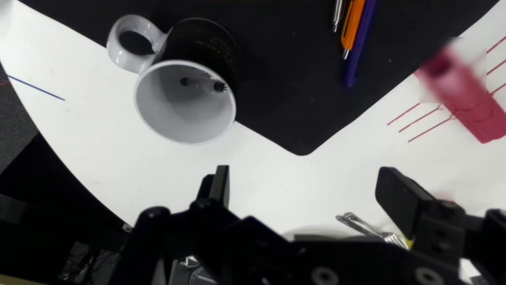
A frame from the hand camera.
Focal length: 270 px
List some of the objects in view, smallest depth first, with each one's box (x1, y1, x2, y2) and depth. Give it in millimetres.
orange pen: [341, 0, 365, 59], 272 mm
blue pen: [344, 0, 376, 87], 300 mm
black and white mug: [107, 15, 237, 144], 309 mm
metal fork: [336, 212, 408, 249], 572 mm

